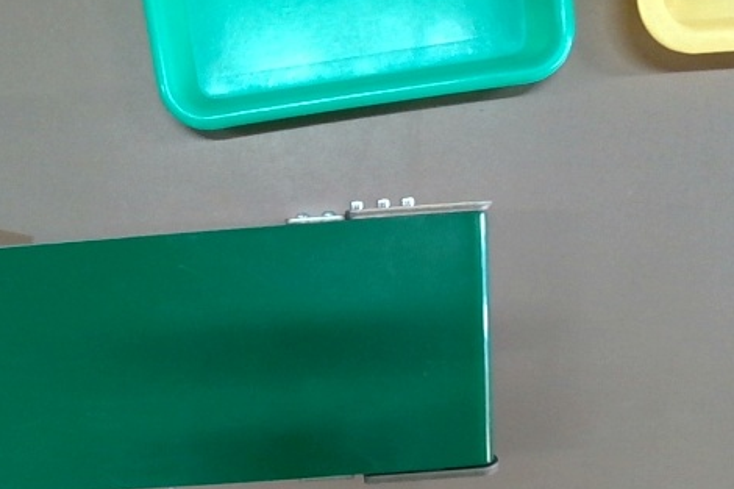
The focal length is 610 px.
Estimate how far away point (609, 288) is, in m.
0.410
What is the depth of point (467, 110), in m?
0.390
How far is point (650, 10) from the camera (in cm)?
35.2
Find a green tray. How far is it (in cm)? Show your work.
Location: (292, 28)
Opposite edges: (152, 35), (572, 35)
Apparent span = 572 - 152 = 420 px
True span ≈ 25.2 cm
Depth = focal length × true span / apparent span = 610 × 25.2 / 420 = 36.6 cm
